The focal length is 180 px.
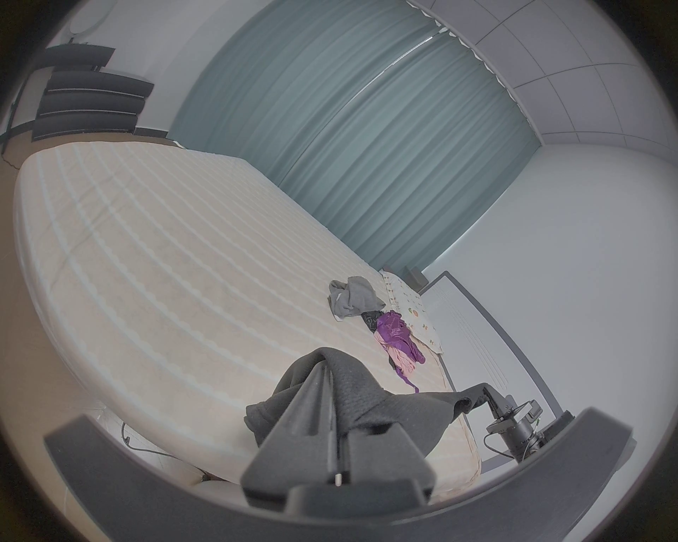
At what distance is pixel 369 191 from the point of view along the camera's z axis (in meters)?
1.570

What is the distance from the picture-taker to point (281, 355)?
371 mm

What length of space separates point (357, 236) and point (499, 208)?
1497 mm

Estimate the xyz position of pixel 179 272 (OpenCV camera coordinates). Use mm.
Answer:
(-337, 5, 313)

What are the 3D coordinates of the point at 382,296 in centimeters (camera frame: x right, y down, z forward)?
(28.5, 16.9, 115.7)

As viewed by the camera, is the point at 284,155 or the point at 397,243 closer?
the point at 284,155

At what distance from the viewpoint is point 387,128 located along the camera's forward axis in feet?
4.327

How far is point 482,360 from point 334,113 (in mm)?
2110

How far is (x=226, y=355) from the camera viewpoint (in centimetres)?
28.5

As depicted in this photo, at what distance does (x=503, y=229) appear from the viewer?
4.074 ft

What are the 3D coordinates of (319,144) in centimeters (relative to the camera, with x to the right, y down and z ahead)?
(-16.9, -110.9, 140.8)

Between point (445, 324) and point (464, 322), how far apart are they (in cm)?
14.8

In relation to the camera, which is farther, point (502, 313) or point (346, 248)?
point (346, 248)

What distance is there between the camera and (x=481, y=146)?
1.282 meters

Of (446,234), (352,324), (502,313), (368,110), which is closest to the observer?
(352,324)

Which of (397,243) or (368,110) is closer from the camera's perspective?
(368,110)

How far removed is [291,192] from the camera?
160.4 centimetres

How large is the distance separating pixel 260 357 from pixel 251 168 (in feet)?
4.578

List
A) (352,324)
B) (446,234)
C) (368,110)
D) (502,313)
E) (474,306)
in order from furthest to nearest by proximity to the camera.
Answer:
(446,234)
(368,110)
(474,306)
(502,313)
(352,324)

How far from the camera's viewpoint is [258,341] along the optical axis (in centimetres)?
35.6

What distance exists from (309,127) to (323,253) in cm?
123.5

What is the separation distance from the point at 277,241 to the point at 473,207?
1.918 metres

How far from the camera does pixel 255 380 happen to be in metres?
0.288
